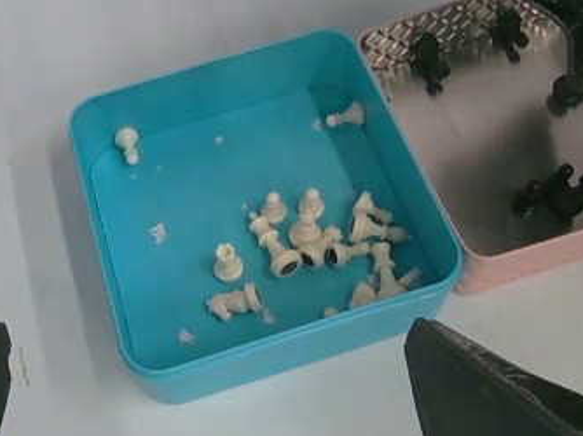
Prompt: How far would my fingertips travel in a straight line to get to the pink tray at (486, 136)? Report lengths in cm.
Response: 35.2 centimetres away.

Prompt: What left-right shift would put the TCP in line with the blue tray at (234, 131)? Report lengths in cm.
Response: Should be 1.4 centimetres right.

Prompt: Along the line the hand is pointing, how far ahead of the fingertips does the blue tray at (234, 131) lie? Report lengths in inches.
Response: Looks like 10.8 inches.

